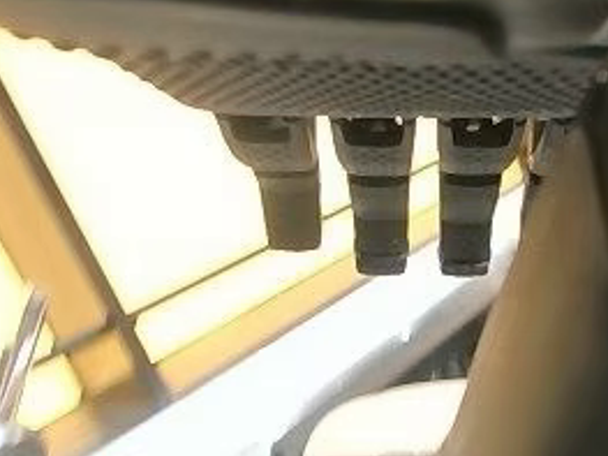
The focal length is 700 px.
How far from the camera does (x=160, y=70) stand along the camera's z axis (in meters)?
0.081

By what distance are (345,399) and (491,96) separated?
40.8 cm

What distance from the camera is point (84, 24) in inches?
2.71

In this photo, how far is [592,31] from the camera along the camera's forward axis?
5.9 centimetres

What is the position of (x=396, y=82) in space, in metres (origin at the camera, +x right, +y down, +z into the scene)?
(0.010, -0.016, 0.079)

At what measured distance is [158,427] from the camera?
41.5 centimetres

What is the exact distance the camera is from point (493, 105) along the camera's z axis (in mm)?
80

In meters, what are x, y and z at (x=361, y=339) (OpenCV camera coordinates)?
(0.041, 0.079, 0.495)

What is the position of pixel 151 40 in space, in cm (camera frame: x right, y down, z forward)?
(-1.3, -1.7, 7.1)

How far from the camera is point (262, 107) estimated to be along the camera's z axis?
0.094m

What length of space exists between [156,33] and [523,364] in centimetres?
4.5

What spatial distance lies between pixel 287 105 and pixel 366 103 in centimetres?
1.1

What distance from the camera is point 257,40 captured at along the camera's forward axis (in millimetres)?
70

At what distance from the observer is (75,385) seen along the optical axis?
0.542 meters

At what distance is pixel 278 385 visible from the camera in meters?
0.456

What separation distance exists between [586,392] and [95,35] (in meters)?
0.054
